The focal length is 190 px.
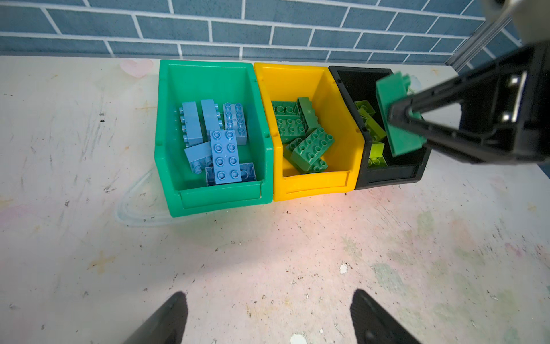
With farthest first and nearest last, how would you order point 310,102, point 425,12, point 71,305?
point 425,12 → point 310,102 → point 71,305

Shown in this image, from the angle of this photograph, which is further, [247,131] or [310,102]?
[310,102]

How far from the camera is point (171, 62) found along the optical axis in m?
0.25

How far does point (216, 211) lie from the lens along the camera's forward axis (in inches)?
10.18

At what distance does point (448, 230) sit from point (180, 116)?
17.67 inches

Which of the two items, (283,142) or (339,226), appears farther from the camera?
(283,142)

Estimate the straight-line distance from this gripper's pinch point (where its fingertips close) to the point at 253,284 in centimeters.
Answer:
14.9

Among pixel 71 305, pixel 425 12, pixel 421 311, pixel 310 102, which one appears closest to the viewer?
pixel 71 305

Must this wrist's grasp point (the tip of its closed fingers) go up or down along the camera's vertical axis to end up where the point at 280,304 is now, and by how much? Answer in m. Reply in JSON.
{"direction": "down", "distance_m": 0.077}

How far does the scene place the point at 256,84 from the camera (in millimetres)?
258

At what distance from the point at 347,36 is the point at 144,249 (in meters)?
0.56

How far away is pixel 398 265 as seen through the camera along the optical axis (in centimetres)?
27.2

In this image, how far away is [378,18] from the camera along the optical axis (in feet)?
1.41

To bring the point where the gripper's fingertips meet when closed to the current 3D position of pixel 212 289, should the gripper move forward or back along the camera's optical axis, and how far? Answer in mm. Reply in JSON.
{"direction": "forward", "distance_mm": 127}

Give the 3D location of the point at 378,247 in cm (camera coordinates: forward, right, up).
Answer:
(27.7, 15.9, -8.0)

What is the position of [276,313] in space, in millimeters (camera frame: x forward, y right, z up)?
(222, 9, -135)

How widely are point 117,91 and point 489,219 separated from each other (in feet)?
2.18

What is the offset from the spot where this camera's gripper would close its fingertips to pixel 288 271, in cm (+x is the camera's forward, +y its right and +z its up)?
(14.9, 2.6, -4.7)

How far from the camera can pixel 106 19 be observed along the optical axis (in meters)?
0.33

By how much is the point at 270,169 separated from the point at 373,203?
0.19m

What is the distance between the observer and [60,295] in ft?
0.65

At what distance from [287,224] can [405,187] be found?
0.23 metres

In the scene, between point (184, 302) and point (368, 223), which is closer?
point (184, 302)

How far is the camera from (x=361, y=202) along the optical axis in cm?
30.5

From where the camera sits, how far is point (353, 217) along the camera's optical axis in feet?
0.95

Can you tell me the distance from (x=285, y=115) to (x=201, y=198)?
18.6 cm

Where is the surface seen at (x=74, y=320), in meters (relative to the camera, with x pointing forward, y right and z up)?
(0.190, -0.193, -0.123)
